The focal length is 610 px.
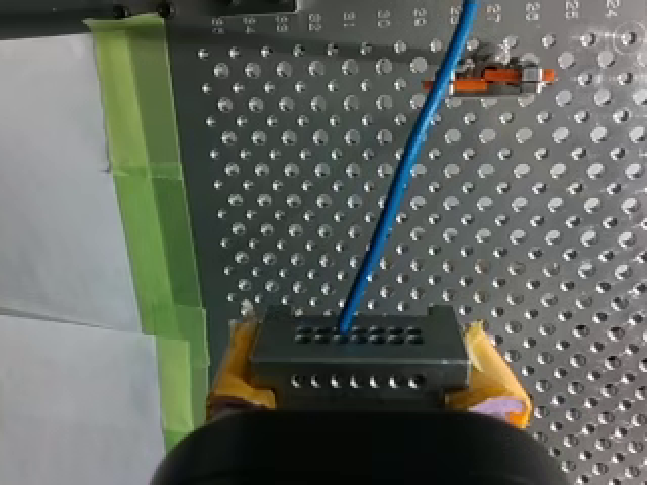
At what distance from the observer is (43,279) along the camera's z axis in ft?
1.528

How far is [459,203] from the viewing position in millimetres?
365

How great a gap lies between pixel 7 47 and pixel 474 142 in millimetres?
306

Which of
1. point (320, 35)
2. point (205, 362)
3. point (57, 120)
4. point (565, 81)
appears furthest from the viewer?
point (205, 362)

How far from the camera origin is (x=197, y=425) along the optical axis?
0.469 meters

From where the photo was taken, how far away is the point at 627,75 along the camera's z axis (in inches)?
12.76

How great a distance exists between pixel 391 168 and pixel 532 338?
140 mm

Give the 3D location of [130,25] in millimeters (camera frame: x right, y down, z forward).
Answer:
(-117, -132, 382)

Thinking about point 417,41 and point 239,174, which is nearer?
point 417,41

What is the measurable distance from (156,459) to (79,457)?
0.262 ft

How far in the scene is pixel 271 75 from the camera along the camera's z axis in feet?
1.215

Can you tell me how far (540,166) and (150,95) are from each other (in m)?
0.244

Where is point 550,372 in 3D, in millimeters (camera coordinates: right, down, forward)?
(146, 84, 384)

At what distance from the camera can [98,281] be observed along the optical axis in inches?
17.76

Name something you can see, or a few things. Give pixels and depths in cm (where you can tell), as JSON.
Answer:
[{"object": "blue cable", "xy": [403, 182]}, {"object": "grey connector", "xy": [360, 350]}, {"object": "orange-tipped clip", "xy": [500, 77]}, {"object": "green tape", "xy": [146, 203], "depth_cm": 41.9}]

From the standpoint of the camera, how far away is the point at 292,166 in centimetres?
38.5

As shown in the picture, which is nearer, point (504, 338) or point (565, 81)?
point (565, 81)

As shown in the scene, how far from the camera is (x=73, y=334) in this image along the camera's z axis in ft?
1.556
